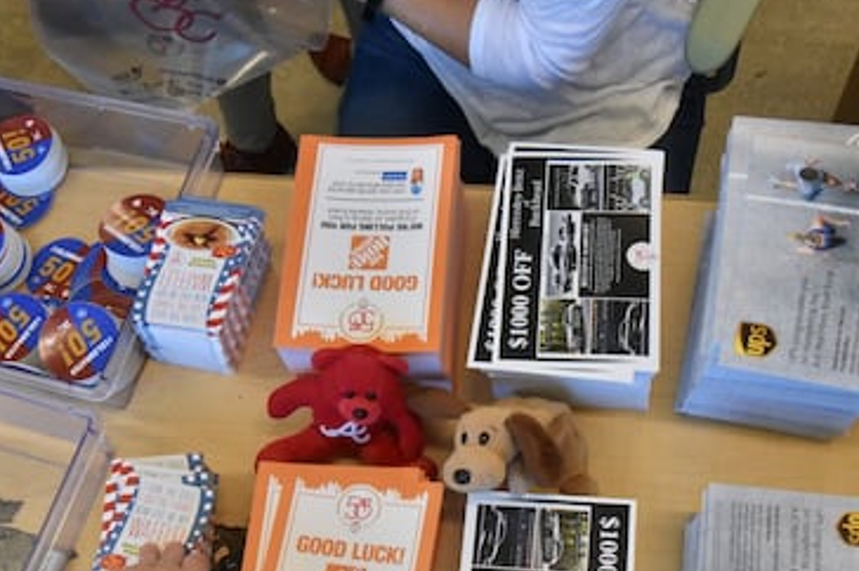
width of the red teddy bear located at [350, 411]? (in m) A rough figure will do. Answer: 0.11 m.
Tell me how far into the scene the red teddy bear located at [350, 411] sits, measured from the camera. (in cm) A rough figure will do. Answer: 86 cm.
